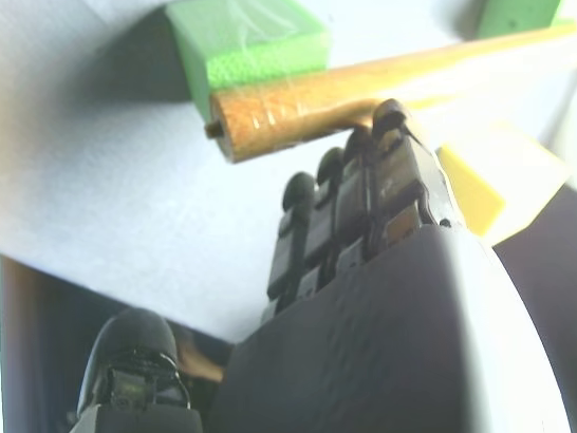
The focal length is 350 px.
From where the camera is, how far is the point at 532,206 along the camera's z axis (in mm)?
340

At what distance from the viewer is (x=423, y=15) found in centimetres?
23.7

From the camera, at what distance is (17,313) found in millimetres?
437

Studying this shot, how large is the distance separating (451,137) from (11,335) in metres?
0.540

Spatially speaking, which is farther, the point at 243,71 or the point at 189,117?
the point at 189,117

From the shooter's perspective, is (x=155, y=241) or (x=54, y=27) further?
(x=155, y=241)

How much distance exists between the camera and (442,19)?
0.809 ft

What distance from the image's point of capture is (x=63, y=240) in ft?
0.793

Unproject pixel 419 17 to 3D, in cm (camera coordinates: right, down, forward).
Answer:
(8.9, -13.5, 23.7)

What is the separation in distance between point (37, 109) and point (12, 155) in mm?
31

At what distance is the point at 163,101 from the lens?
0.679 ft

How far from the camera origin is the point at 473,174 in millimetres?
320

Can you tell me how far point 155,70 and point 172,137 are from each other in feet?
0.139

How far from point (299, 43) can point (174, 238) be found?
188 millimetres

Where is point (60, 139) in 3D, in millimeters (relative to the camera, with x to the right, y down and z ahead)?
(-123, -41, 198)

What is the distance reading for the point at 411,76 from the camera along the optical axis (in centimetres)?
16.1

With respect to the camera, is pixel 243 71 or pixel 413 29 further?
pixel 413 29

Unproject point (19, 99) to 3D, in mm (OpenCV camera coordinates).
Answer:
(-129, -56, 176)

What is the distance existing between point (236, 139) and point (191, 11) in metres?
0.074

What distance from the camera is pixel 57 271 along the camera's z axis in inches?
10.11

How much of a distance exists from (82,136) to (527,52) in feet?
0.816
